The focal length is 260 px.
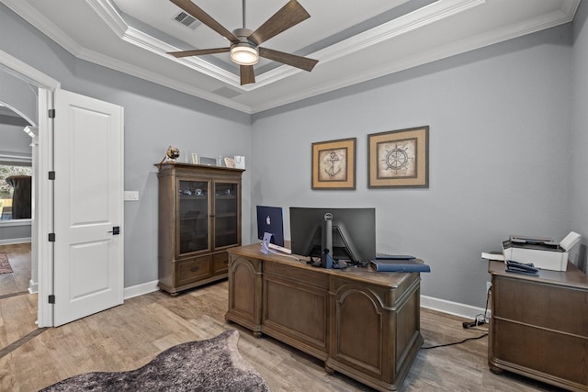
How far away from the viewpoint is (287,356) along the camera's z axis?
215 centimetres

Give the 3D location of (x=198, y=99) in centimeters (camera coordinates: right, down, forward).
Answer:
(-151, -154, 416)

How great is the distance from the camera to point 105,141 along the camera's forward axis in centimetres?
303

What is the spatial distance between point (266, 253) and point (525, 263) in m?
2.09

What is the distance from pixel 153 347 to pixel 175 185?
1.88 metres

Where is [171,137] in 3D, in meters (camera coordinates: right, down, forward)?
(-1.79, -0.86, 3.81)

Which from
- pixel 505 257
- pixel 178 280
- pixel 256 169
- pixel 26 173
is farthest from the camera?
pixel 26 173

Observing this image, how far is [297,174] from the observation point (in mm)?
4301

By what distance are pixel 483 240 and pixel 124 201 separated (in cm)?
419

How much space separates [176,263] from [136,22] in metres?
2.86

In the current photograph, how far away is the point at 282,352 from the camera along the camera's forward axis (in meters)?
2.20

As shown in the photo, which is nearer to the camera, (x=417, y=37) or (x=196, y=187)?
(x=417, y=37)

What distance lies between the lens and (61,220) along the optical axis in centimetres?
269

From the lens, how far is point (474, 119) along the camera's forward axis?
2.76 meters

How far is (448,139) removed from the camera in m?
2.91

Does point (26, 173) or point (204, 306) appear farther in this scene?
point (26, 173)

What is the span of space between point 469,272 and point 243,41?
3.16m

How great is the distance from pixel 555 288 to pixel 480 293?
1104mm

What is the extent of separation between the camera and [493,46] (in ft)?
8.71

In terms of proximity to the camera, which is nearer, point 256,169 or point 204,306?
point 204,306

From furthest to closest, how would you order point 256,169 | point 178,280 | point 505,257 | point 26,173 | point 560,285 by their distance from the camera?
point 26,173 > point 256,169 > point 178,280 > point 505,257 > point 560,285

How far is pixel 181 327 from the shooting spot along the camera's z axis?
8.70ft

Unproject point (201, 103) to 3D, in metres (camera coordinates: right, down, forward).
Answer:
(-1.48, -1.49, 4.20)
